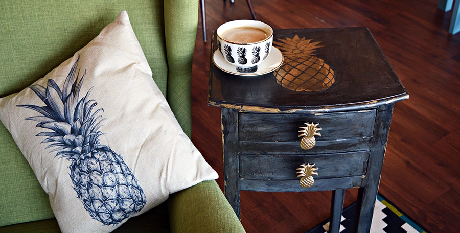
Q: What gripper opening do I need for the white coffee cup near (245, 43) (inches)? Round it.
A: 4
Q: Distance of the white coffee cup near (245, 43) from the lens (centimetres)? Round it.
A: 136
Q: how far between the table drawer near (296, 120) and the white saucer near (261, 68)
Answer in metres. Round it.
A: 0.14
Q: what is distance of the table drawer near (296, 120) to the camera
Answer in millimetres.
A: 1362
